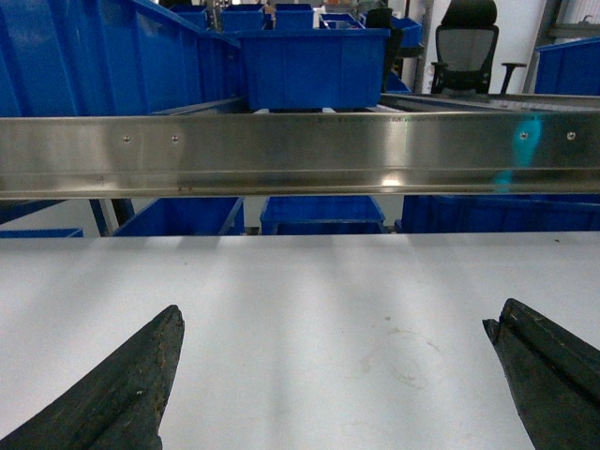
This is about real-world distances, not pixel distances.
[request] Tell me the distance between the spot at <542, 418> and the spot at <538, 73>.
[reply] 146.7 cm
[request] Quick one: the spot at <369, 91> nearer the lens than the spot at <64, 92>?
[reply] no
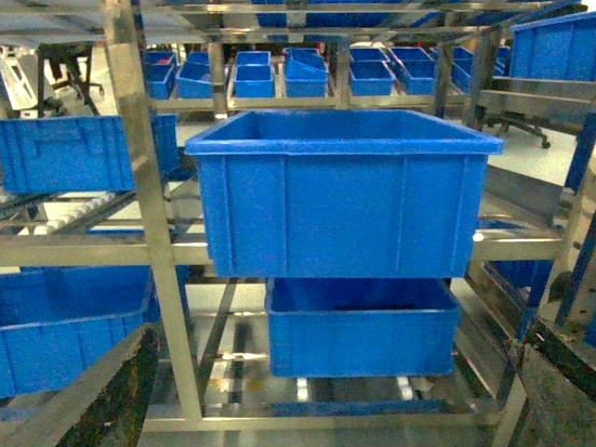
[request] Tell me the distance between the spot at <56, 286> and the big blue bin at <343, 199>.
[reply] 97.2 cm
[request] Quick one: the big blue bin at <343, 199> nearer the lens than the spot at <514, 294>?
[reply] yes
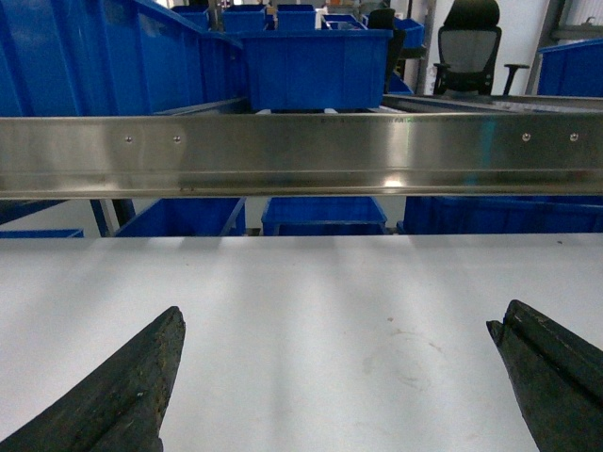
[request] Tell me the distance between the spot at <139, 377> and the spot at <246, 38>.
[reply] 91.2 cm
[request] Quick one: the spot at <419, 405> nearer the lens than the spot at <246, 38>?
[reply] yes
